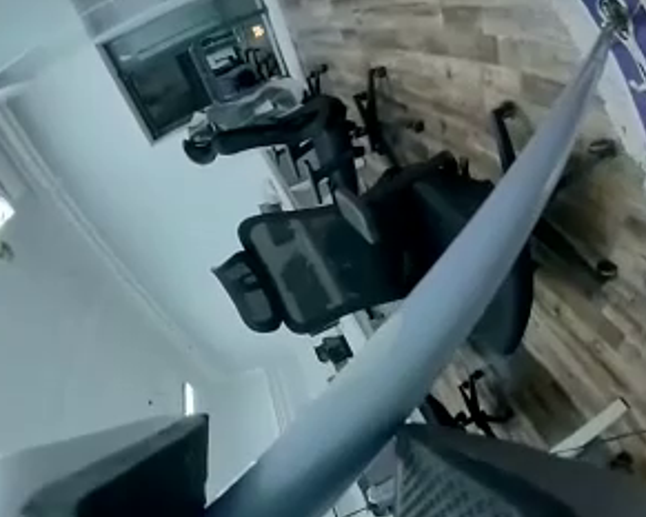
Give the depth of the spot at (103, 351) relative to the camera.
Its depth is about 367.3 centimeters.

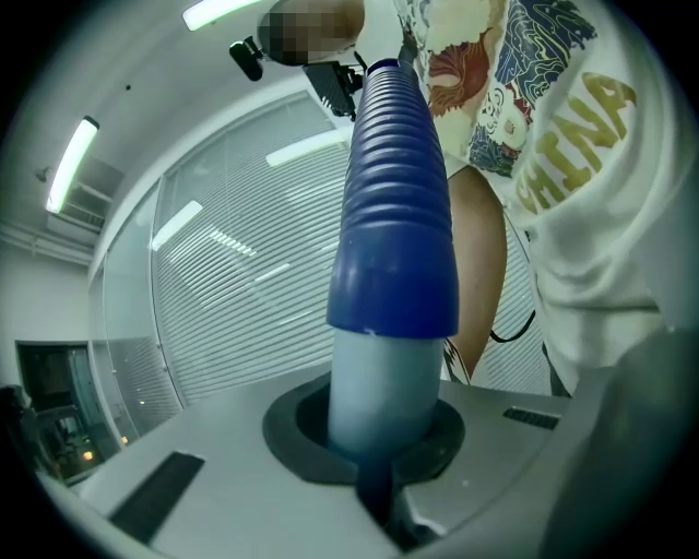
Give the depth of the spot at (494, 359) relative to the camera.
Its depth is about 46.6 centimeters.

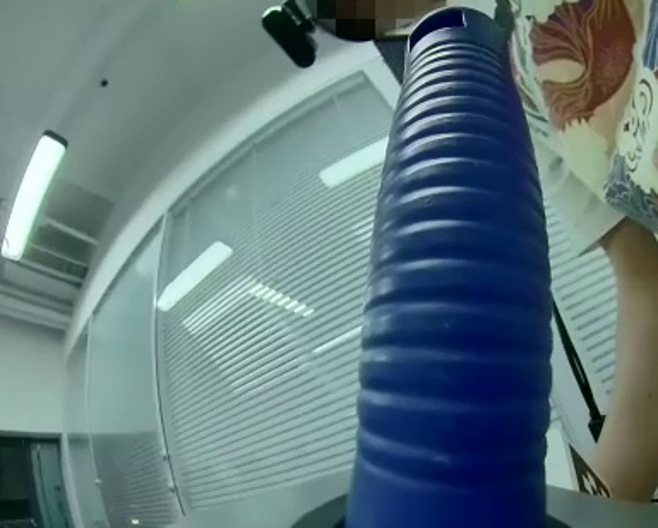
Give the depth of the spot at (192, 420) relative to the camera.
Its depth is about 81.2 centimeters.

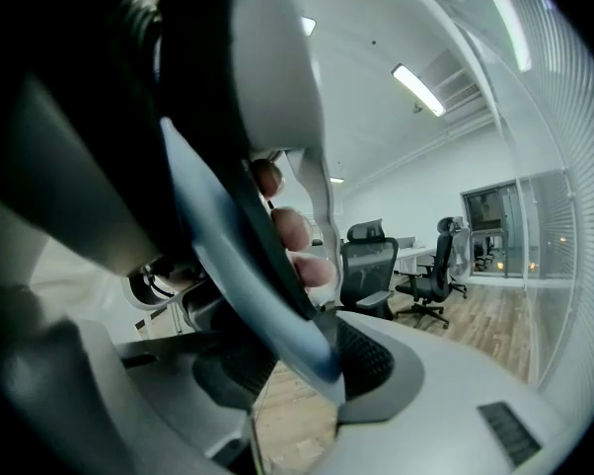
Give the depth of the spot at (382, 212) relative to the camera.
Its depth is about 410.8 centimeters.

